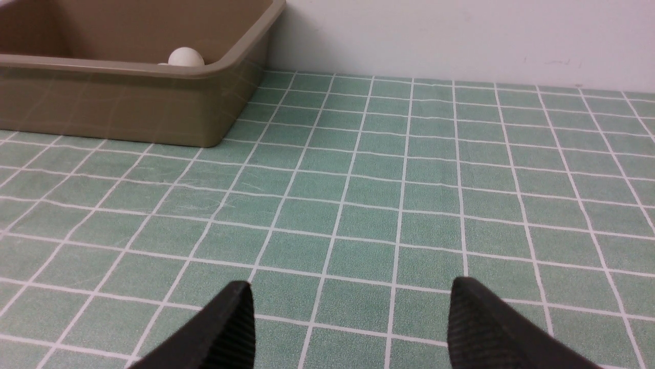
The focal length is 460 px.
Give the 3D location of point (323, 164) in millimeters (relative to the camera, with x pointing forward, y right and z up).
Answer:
(425, -13, 26)

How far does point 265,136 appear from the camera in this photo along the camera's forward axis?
18.25 inches

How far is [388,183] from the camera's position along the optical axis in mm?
403

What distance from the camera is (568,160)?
0.433 m

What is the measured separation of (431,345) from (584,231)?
16.8 cm

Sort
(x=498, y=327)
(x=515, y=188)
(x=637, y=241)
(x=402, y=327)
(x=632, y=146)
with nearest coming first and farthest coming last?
(x=498, y=327)
(x=402, y=327)
(x=637, y=241)
(x=515, y=188)
(x=632, y=146)

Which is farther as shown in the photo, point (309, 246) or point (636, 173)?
point (636, 173)

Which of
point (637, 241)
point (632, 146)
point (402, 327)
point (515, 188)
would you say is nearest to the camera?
point (402, 327)

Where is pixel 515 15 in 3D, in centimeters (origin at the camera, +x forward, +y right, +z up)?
(51.7, 19.7, 19.6)

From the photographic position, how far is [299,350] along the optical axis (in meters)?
0.272

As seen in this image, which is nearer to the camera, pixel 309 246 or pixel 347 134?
pixel 309 246

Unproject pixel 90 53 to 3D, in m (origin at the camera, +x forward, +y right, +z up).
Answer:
(0.589, -0.312, 0.176)

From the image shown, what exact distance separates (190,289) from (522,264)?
0.229m

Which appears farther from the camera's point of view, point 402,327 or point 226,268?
point 226,268

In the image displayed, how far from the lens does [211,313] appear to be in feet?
0.309

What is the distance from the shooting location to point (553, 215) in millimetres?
371

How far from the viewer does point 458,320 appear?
0.361ft

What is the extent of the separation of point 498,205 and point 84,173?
0.355m

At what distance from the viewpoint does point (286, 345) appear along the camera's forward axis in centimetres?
27.4

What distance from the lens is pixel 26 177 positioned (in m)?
0.403

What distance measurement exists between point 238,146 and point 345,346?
241mm

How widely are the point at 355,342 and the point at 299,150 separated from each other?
216 millimetres

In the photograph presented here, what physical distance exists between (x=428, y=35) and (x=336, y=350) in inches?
15.78
